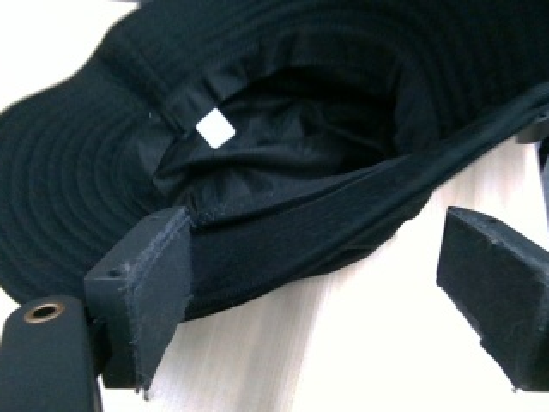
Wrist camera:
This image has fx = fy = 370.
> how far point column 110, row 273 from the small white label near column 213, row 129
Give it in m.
0.226
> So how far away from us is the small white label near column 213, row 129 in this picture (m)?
0.283
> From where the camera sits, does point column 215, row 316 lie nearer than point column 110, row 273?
No.
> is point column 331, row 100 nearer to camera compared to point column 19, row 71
Yes.
